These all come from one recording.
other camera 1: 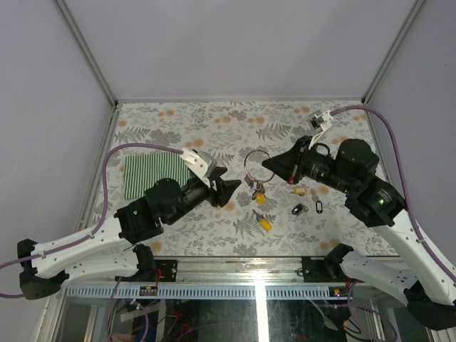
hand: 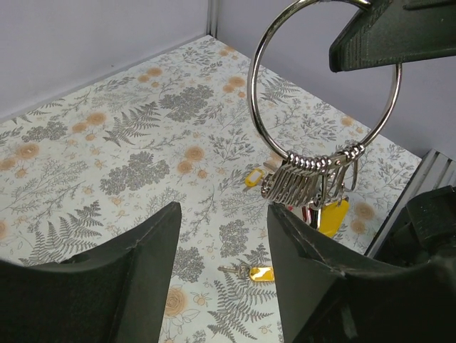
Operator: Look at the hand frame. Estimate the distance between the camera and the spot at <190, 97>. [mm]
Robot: 685
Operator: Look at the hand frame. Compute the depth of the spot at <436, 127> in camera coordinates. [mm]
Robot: 639
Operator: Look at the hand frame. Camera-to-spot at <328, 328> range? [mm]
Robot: 67
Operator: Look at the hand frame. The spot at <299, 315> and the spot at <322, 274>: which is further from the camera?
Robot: spot at <299, 315>
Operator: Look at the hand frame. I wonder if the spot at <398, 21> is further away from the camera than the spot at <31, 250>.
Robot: No
